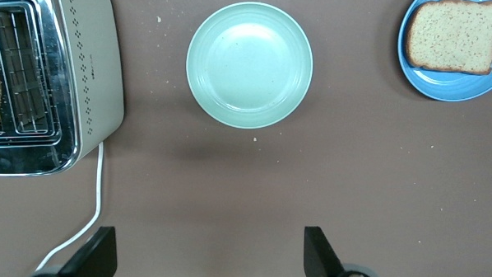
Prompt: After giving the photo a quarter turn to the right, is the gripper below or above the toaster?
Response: Below.

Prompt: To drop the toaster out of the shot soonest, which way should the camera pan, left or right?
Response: Right.

